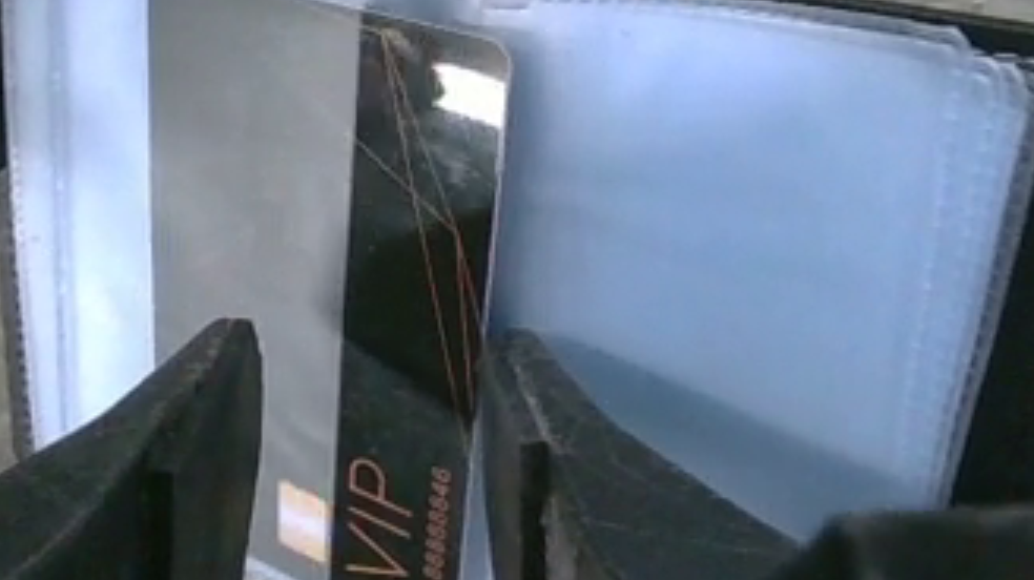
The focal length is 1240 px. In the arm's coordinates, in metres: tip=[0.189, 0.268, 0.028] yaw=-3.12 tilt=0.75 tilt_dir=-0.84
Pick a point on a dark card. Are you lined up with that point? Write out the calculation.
Dark card: pixel (401, 278)
Spot straight below the gripper: (416, 322)
Gap right in the image ≈ -0.002 m
Gap up in the image ≈ 0.005 m
Image right, in the arm's axes = (cos(yaw), sin(yaw)) = (cos(-3.12), sin(-3.12)) = (-1.000, -0.022)
Image up, in the arm's axes = (-sin(yaw), cos(yaw)) = (0.022, -1.000)
Move = gap right × image right + gap up × image up = -0.002 × (-1.000, -0.022) + 0.005 × (0.022, -1.000) = (0.002, -0.005) m
New position = tip + move = (0.189, 0.268) + (0.002, -0.005) = (0.191, 0.263) m
Distance to move = √(0.002² + (-0.005)²) = 0.005 m
Lined up (within 0.02 m)? 0.005 < 0.02, so yes
